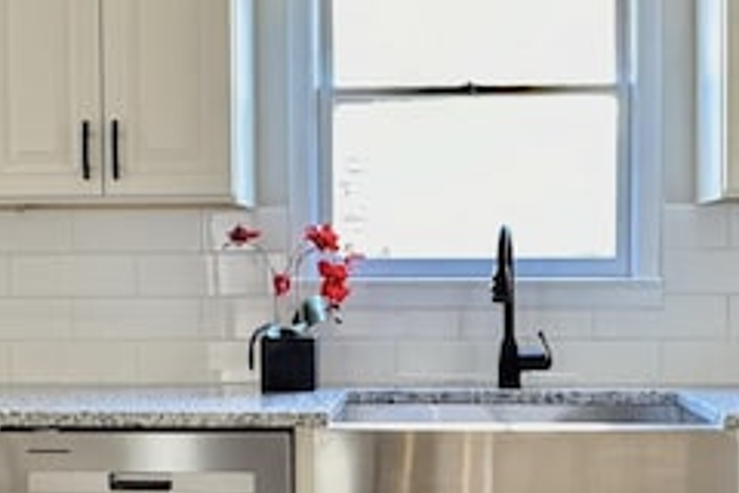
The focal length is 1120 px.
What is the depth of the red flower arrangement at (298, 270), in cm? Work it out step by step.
Edge pixels: (221, 248), (349, 248)
Physical span ~ 31.5 cm
Apparent span = 349 - 221 = 128 px
Distance = focal length * physical span / apparent span = 1120 * 31.5 / 128 = 275.6 cm
